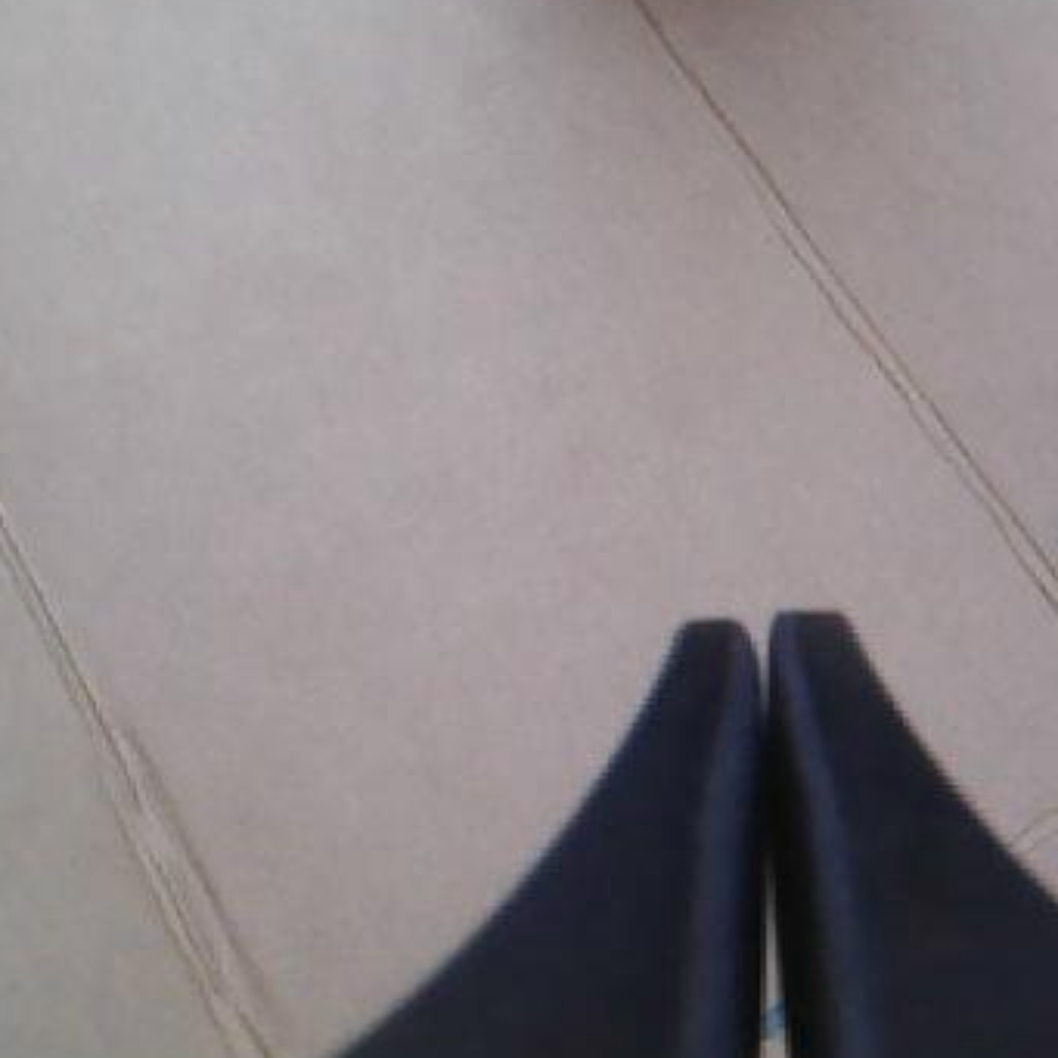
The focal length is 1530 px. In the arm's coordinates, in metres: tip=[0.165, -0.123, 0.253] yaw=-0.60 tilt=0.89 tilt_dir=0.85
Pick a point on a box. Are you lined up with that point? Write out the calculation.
Box: at (699, 221)
Going straight down, the gripper lands at: (618, 1009)
Error right in the picture ≈ 0.016 m
Error up in the picture ≈ 0.170 m
Picture right, in the arm's axes = (cos(yaw), sin(yaw)) = (cos(-0.60), sin(-0.60)) = (0.825, -0.565)
Picture up, in the arm's axes = (-sin(yaw), cos(yaw)) = (0.565, 0.825)
Move = error right × picture right + error up × picture up = 0.016 × (0.825, -0.565) + 0.170 × (0.565, 0.825) = (0.109, 0.131) m
Goal = tip + move = (0.165, -0.123) + (0.109, 0.131) = (0.274, 0.008) m
Length of the move = √(0.109² + 0.131²) = 0.170 m
Lined up (within 0.02 m)? 0.170 ≥ 0.02, so no
